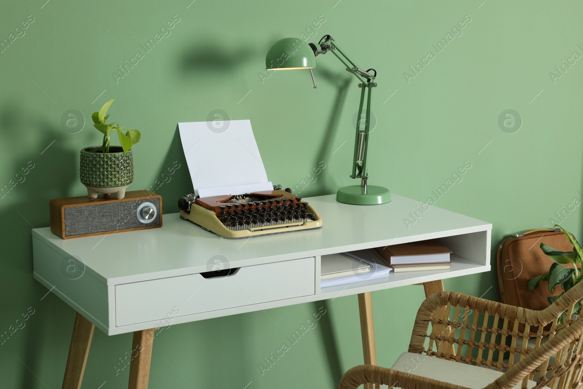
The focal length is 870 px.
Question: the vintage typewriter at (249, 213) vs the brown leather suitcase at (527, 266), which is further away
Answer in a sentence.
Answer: Of the vintage typewriter at (249, 213) and the brown leather suitcase at (527, 266), the one sitting further away is the brown leather suitcase.

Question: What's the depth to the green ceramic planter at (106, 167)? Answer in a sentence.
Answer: From where the picture was taken, the green ceramic planter at (106, 167) is about 6.7 feet away.

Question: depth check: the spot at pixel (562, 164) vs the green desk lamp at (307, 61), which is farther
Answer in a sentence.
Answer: Of the spot at pixel (562, 164) and the green desk lamp at (307, 61), the more distant from the viewpoint is the spot at pixel (562, 164).

